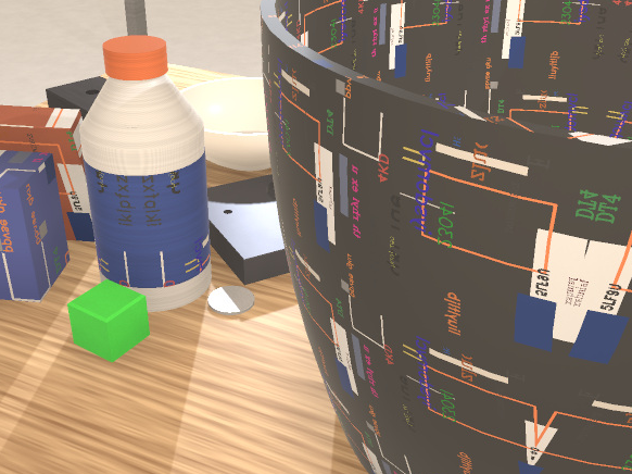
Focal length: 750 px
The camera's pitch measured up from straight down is 59°.
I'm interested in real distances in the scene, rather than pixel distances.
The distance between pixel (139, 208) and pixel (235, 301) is 8 cm.
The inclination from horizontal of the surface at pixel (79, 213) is 73°.
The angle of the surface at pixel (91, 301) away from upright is 90°.
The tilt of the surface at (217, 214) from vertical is 90°.
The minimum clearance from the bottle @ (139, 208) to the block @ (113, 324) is 1 cm.
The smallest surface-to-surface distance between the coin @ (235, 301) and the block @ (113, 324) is 4 cm.
